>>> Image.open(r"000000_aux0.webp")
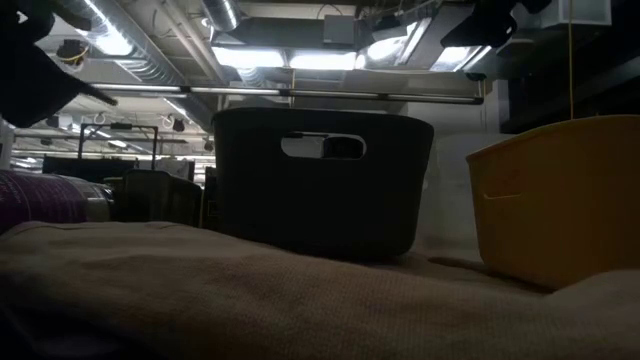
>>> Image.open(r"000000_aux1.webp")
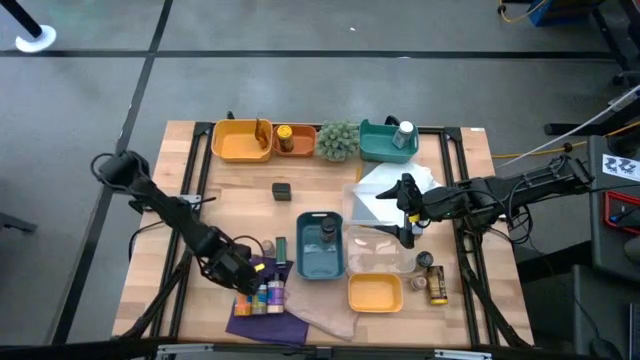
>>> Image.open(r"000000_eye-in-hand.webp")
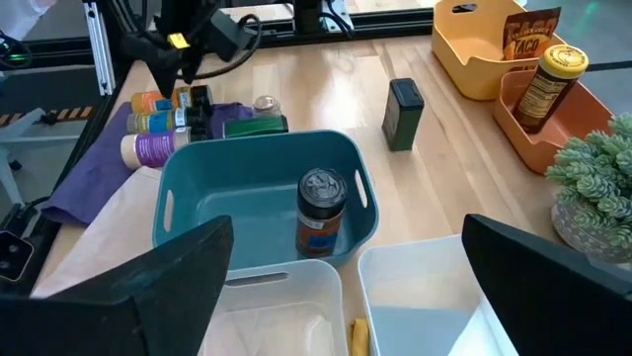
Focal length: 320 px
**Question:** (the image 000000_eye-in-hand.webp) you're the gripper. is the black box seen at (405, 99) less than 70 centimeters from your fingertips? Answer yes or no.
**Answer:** Yes

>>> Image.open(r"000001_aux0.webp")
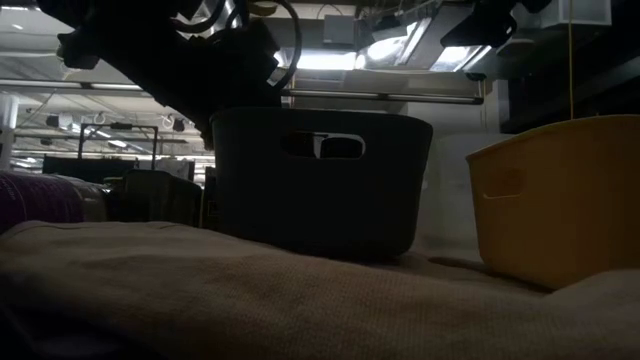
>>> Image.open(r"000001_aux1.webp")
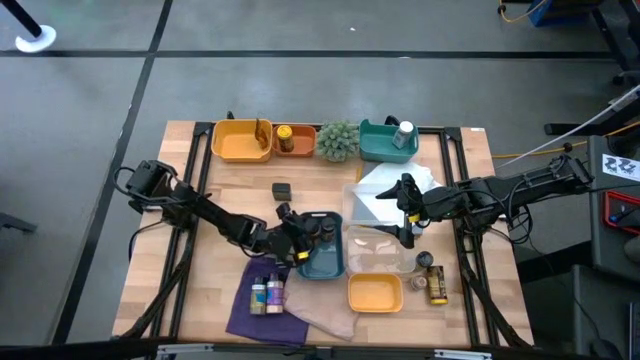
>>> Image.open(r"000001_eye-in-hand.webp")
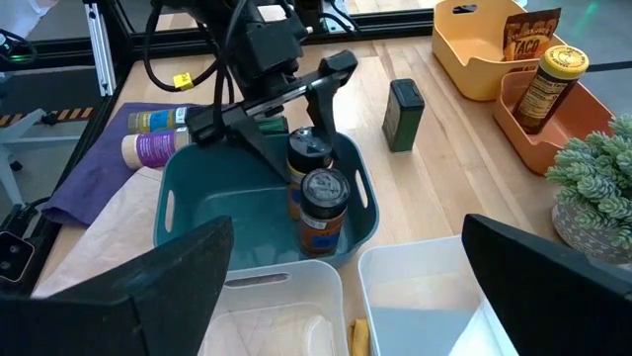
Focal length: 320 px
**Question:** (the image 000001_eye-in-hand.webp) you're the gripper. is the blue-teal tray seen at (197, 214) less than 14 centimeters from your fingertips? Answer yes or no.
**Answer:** No

